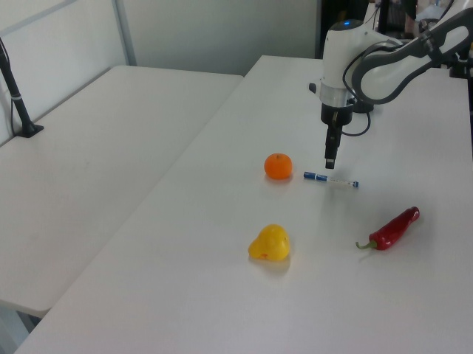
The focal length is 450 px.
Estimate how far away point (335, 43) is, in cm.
95.3
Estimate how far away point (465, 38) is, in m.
0.811
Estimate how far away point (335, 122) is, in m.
1.062
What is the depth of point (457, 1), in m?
0.824
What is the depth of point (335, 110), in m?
1.065
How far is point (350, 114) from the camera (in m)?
1.063
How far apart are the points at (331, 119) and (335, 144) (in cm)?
5.8
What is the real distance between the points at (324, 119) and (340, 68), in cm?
14.0
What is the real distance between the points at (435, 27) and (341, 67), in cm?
20.5
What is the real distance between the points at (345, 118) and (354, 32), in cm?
20.3
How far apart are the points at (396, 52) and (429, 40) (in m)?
0.060
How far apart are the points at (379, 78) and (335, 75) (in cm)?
13.7
